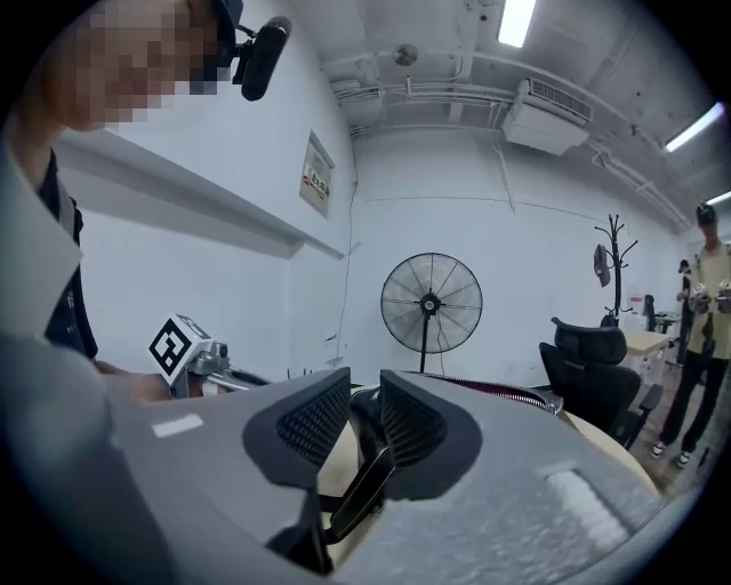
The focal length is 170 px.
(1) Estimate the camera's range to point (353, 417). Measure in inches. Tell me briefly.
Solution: Point (353, 417) sits 6.2in from the camera.
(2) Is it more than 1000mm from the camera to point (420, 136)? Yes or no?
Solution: yes
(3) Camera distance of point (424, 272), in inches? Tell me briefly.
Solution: The camera is separated from point (424, 272) by 50.2in.
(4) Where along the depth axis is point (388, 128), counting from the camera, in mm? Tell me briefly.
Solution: Seen from the camera, point (388, 128) lies at a depth of 1605mm.
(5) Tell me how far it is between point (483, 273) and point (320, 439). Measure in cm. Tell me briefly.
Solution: Measured point to point, point (483, 273) and point (320, 439) are 183.6cm apart.
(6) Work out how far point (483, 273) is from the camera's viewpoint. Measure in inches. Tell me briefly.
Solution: The camera sees point (483, 273) at a depth of 58.0in.
